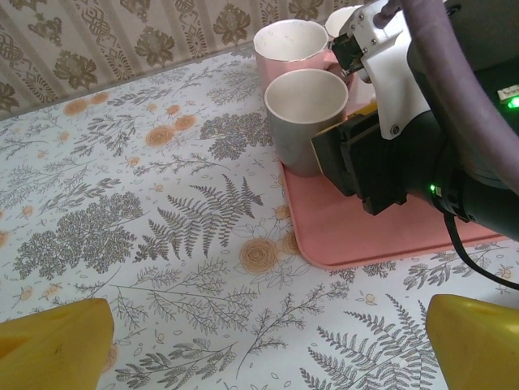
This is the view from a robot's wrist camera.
By how much should the gripper move forward to bring its tips level with the pink mug seen at (289, 45) (millimeters)? Tell me briefly. Answer: 339 millimetres forward.
Estimate the vertical offset, in the tool frame, from the end-effector axis to the pink mug seen at (289, 45). Measure in millimeters. Tell me briefly. Answer: A correction of 69 millimetres up.
How far do I need to slide sideways to line up with the pink mug seen at (289, 45) (millimeters)? Tell me briefly. Answer: My estimate is 28 millimetres to the right.
